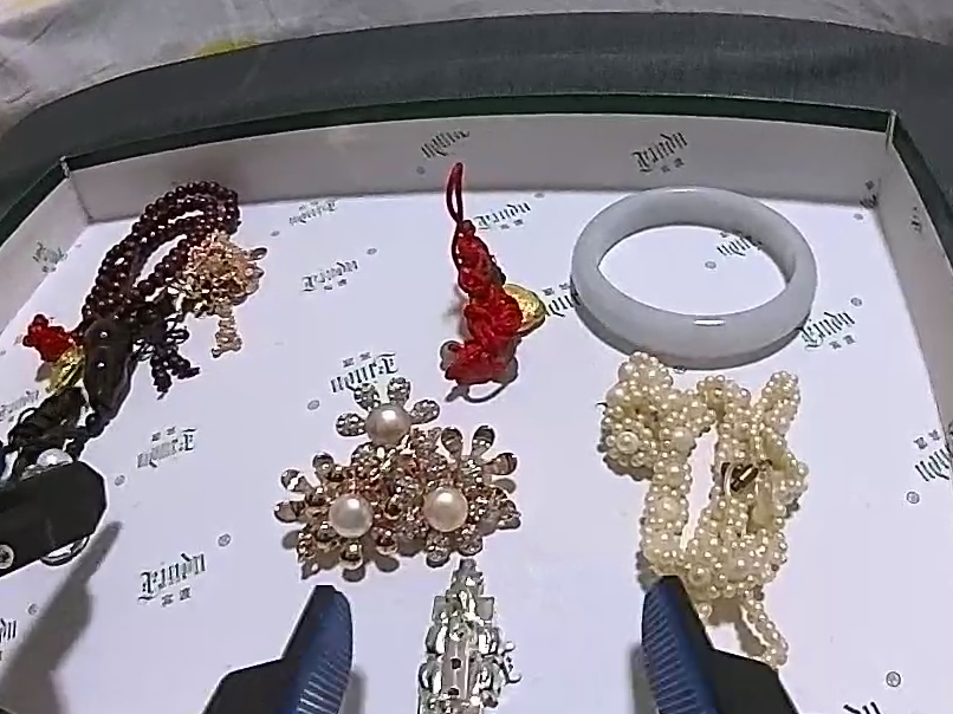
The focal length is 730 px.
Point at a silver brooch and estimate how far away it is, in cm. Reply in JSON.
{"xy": [465, 672], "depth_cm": 13.6}
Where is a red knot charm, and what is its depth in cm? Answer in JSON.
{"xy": [483, 305], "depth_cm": 18.6}
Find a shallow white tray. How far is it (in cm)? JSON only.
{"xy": [937, 577], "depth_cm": 13.1}
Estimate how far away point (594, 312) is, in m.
0.191
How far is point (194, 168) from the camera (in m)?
0.257
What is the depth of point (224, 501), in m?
0.171
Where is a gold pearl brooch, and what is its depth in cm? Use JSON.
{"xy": [400, 500], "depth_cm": 15.0}
